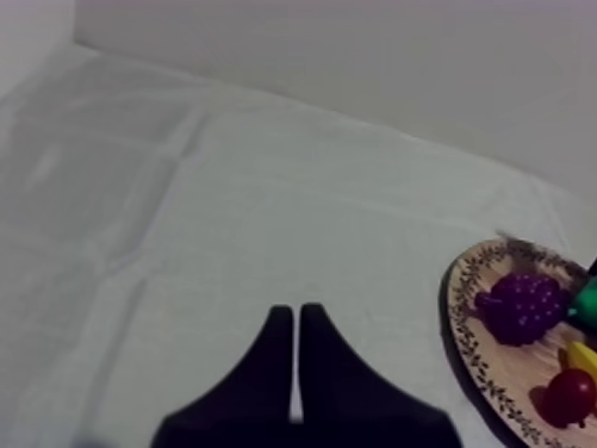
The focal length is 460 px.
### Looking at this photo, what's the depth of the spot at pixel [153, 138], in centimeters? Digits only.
50.2

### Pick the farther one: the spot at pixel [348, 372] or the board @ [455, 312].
board @ [455, 312]

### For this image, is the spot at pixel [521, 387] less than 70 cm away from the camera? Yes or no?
yes

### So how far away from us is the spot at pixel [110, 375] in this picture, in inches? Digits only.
11.1

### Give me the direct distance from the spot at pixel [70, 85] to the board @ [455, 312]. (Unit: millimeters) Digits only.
540

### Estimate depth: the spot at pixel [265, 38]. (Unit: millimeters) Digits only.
615

